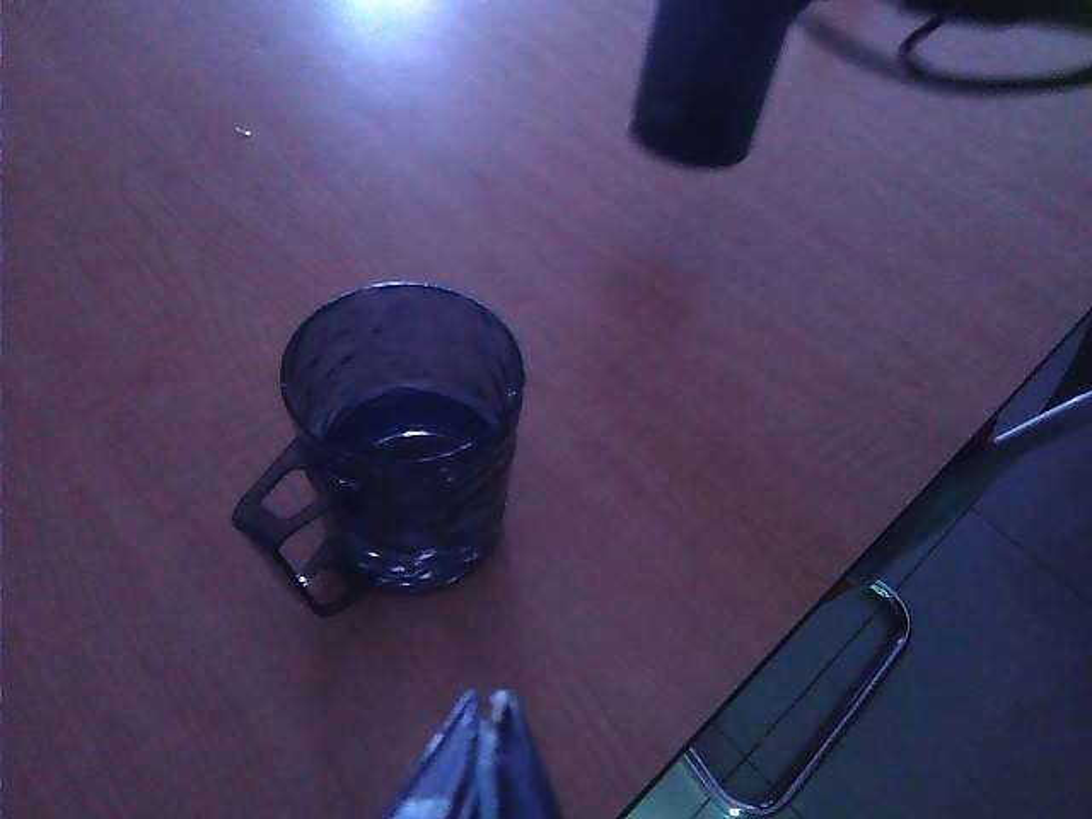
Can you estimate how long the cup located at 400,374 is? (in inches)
Roughly 5.1 inches.

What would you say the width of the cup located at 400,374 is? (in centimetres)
Roughly 7.9 centimetres.

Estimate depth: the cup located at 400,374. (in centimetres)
Roughly 30.6 centimetres.

